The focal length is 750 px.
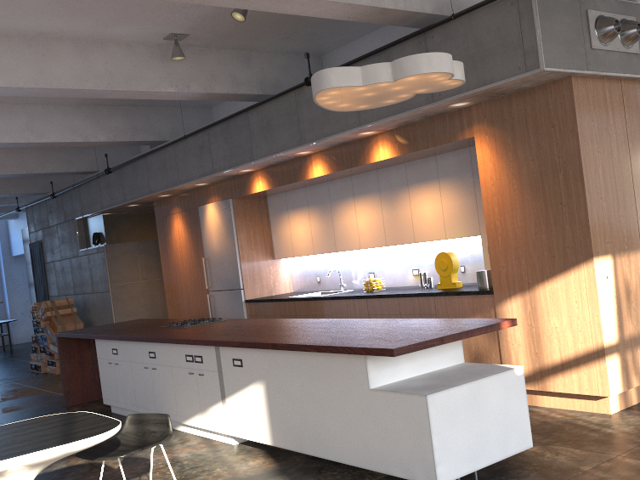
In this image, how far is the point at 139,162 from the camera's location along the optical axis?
37.7 feet

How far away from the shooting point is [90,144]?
10.8 metres

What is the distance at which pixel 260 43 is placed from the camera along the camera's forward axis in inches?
335

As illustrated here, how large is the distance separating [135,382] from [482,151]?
14.4 feet

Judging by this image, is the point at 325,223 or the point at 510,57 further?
the point at 325,223

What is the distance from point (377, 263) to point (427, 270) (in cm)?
88

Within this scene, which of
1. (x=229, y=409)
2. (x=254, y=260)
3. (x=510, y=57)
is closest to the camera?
(x=510, y=57)

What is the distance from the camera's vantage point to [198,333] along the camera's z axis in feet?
23.4

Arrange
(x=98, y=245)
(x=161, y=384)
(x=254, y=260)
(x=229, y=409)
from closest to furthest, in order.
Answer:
1. (x=229, y=409)
2. (x=161, y=384)
3. (x=254, y=260)
4. (x=98, y=245)

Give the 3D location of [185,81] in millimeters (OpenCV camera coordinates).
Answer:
(-1446, -1713, 8239)

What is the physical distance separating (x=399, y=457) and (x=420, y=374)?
656mm

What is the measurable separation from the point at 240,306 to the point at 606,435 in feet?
19.5

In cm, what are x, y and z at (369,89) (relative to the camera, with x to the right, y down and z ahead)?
(34, -104, 519)

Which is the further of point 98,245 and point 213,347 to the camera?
point 98,245

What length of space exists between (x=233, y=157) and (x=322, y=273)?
204 cm

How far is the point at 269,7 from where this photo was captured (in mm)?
5745

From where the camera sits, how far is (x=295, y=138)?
26.7 feet

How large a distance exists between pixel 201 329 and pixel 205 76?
2815mm

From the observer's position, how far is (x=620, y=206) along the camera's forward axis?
6.09 meters

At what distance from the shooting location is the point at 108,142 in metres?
10.8

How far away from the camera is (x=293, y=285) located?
10.7 m

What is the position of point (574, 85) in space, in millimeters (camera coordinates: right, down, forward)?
(2006, -1218, 5856)
